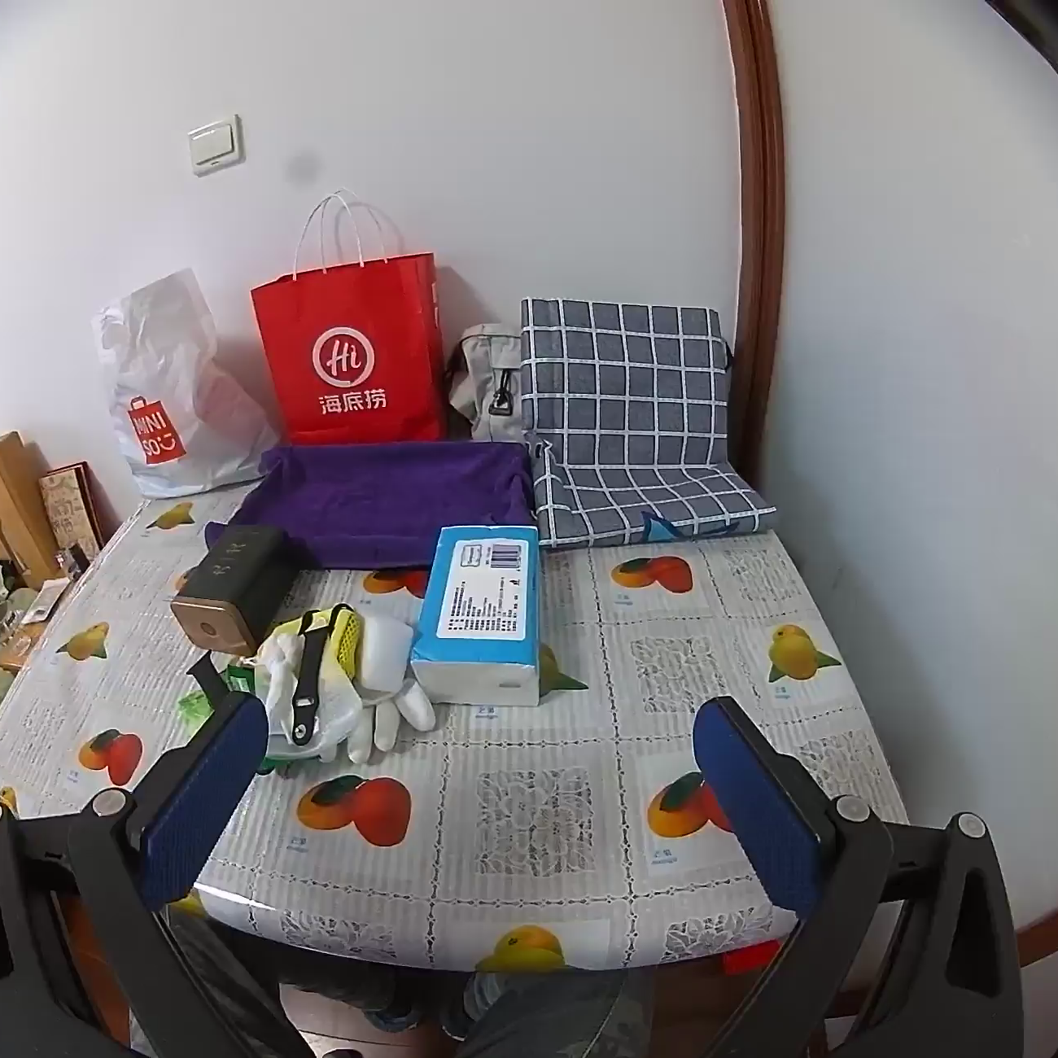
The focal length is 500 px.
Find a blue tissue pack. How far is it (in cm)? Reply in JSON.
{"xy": [483, 610], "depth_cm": 37.6}
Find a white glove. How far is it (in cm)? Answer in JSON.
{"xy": [389, 716], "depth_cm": 35.3}
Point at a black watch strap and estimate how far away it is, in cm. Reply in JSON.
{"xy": [306, 685], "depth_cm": 34.2}
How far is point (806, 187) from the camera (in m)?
0.437
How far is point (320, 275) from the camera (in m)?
0.540
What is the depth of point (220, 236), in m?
0.584
